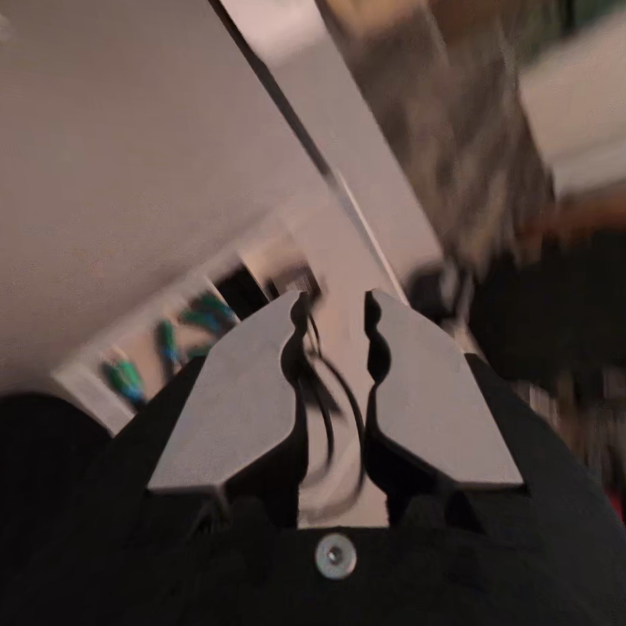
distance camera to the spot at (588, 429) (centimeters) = 361.3
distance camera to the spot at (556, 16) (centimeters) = 359.1
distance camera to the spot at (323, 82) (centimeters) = 50.1
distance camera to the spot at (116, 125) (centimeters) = 33.0
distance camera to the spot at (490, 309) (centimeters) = 85.0
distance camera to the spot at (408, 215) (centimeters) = 60.6
